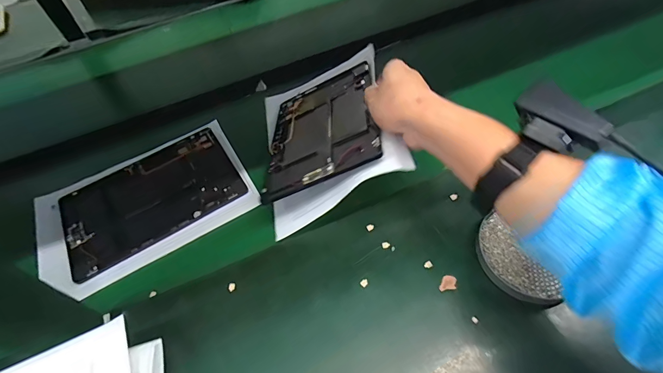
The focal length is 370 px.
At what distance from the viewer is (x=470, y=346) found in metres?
0.364

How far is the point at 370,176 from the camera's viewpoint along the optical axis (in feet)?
1.292

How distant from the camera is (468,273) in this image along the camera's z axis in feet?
1.339

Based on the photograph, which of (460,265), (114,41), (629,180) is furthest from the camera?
(114,41)

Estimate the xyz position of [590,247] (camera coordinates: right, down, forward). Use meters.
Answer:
(0.174, 0.041, 0.246)

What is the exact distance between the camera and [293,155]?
467 mm

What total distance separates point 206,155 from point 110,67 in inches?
18.07

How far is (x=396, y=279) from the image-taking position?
409 mm

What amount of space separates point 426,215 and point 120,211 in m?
0.413

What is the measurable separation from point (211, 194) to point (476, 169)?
13.51 inches

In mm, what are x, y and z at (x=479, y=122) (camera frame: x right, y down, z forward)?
(127, -55, 315)

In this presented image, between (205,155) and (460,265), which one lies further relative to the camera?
(205,155)

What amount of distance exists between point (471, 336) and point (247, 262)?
259 mm

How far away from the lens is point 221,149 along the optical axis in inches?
21.88

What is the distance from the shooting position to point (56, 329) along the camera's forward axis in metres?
0.345

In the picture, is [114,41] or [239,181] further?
[114,41]

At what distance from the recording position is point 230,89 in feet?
2.407

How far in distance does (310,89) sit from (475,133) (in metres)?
0.338

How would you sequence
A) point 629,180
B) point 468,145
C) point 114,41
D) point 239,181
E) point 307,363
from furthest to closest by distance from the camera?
point 114,41 > point 239,181 > point 307,363 > point 468,145 > point 629,180

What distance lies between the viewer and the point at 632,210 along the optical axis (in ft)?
0.771

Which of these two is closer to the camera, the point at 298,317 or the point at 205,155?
the point at 298,317

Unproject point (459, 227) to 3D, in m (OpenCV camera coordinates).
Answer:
(0.152, 0.048, 0.435)

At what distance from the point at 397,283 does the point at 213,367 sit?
0.682 ft
